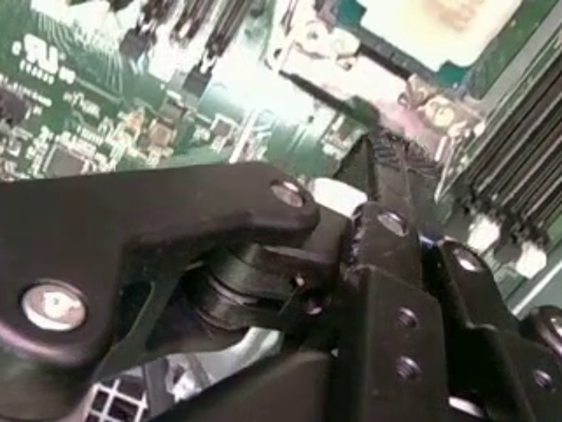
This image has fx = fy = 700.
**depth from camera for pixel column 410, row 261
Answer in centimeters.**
11.9

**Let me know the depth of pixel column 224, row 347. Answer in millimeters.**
109

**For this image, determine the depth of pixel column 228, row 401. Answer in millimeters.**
74

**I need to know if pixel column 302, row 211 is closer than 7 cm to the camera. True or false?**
False.

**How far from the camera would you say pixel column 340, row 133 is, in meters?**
0.229

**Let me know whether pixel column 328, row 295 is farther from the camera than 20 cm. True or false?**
False.

